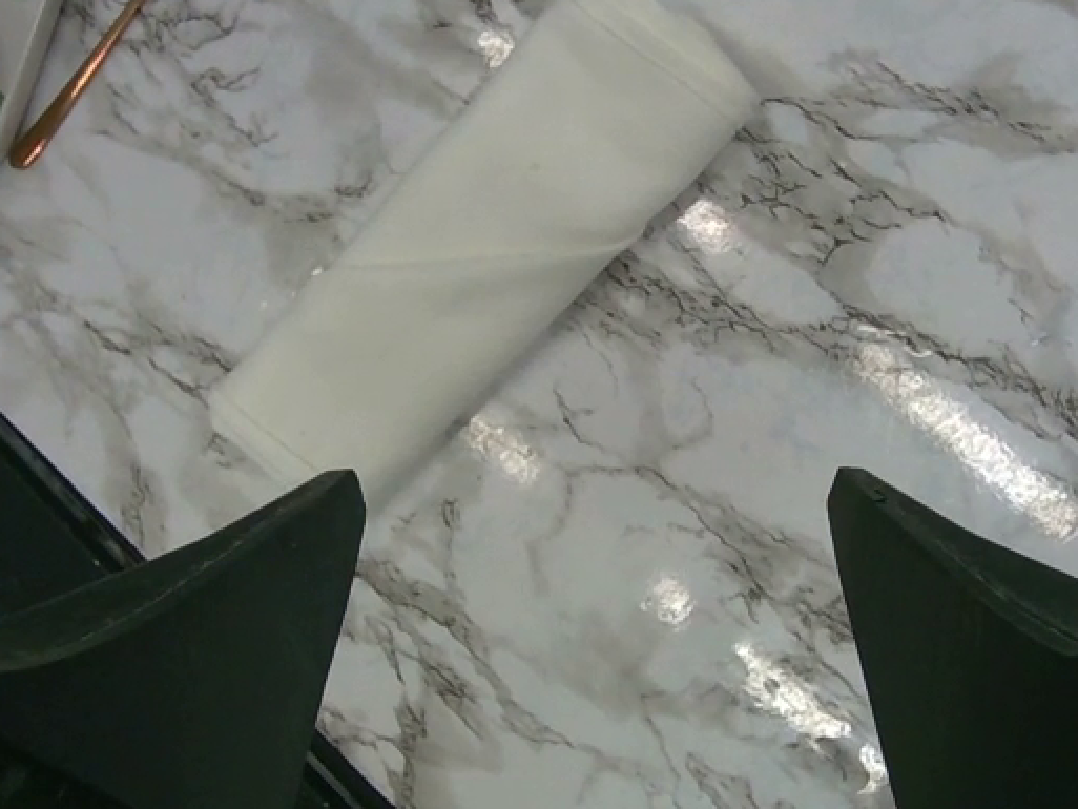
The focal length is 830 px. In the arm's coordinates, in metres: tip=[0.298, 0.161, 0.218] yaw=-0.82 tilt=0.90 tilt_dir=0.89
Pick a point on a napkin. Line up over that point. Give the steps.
Napkin: pixel (616, 97)
Where the gripper would land: (696, 434)
Offset right in the image: about -0.026 m
Offset up in the image: about 0.132 m
Image right, in the arm's axes = (cos(yaw), sin(yaw)) = (cos(-0.82), sin(-0.82)) = (0.682, -0.731)
Image up, in the arm's axes = (-sin(yaw), cos(yaw)) = (0.731, 0.682)
Move = offset right * image right + offset up * image up = -0.026 * (0.682, -0.731) + 0.132 * (0.731, 0.682) = (0.079, 0.109) m
Goal = tip + move = (0.298, 0.161) + (0.079, 0.109) = (0.377, 0.270) m
Distance to move = sqrt(0.079^2 + 0.109^2) = 0.135 m
Already lined up (within 0.02 m)? 0.135 >= 0.02, so no
